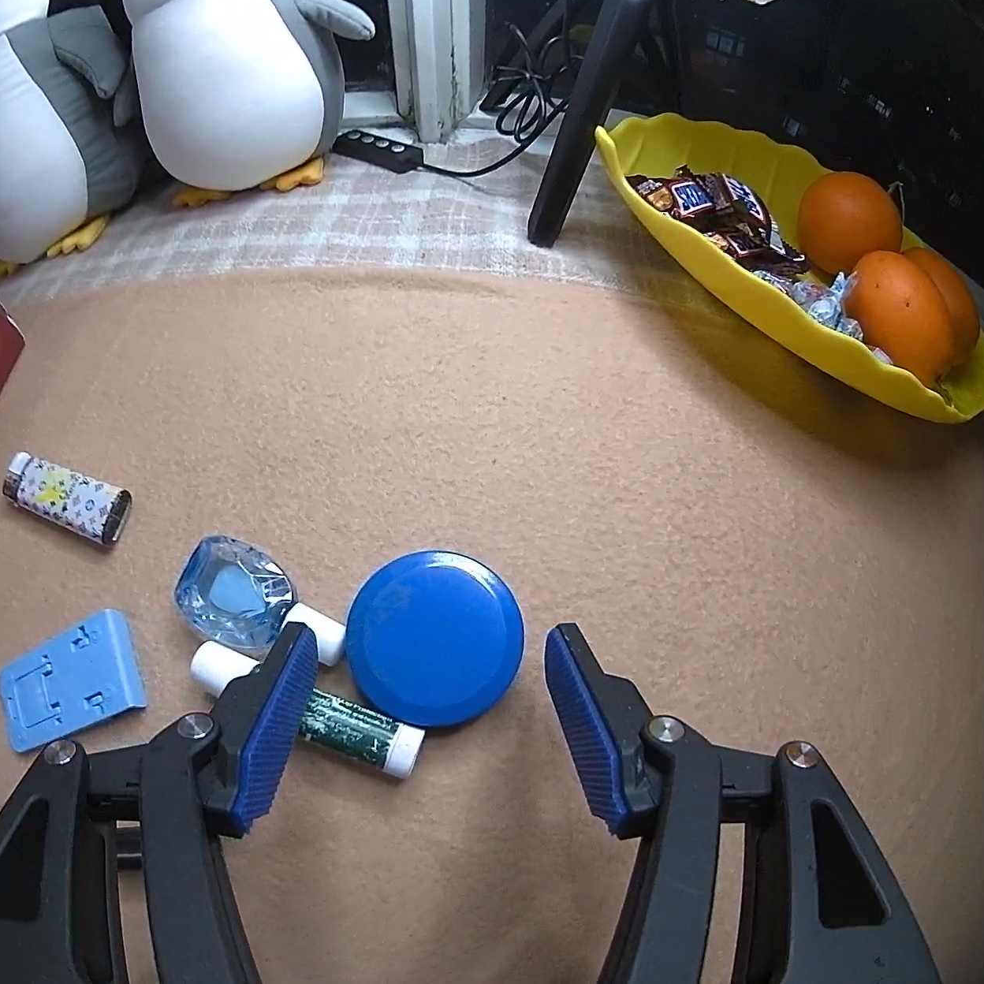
Q1. If objects are stored in an array ordered by image column, with index 0 at the left, which gets index 0: the blue lid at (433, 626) or the small bottle at (236, 598)?
A1. the small bottle

Q2. Splitting the image with a vertical line between the small bottle at (236, 598) and the blue lid, is the blue lid in the left or right part?
A2. right

